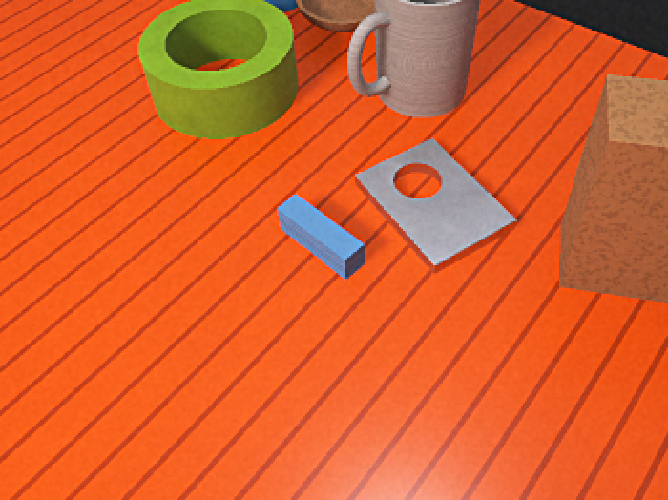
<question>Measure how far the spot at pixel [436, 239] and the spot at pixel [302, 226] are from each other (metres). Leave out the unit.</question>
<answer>0.085</answer>
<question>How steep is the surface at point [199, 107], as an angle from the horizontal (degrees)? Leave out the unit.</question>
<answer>90</answer>
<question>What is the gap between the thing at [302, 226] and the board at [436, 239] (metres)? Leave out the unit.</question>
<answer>0.032</answer>
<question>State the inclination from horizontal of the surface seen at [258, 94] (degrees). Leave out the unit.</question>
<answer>90</answer>
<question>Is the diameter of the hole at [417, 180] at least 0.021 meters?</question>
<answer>Yes</answer>
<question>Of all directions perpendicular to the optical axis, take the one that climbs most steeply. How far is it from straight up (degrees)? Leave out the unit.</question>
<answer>53</answer>
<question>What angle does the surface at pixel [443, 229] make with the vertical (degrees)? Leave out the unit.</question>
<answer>90</answer>
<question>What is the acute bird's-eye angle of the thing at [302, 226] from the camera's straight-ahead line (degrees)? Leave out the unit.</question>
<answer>42</answer>
